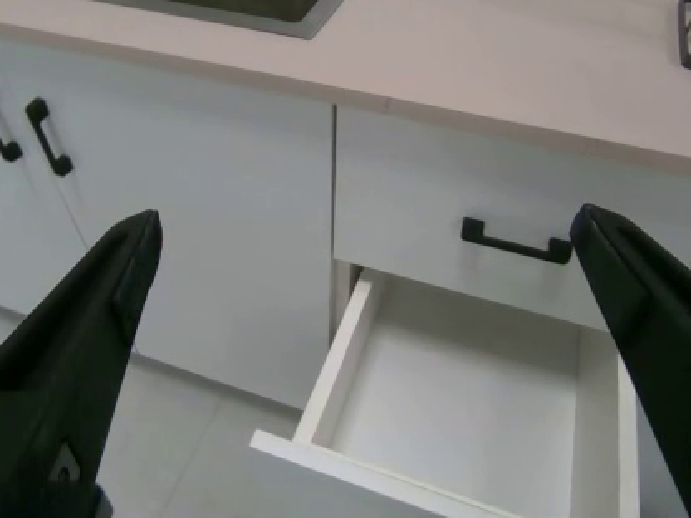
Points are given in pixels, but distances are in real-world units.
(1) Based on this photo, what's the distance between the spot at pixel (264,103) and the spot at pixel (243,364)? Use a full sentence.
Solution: The segment joining the spot at pixel (264,103) and the spot at pixel (243,364) has a length of 50.1 centimetres.
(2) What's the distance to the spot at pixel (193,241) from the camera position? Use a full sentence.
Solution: Seen from the camera, the spot at pixel (193,241) lies at a depth of 68.7 centimetres.
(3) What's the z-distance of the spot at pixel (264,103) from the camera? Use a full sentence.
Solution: The distance from the camera to the spot at pixel (264,103) is 50.2 centimetres.
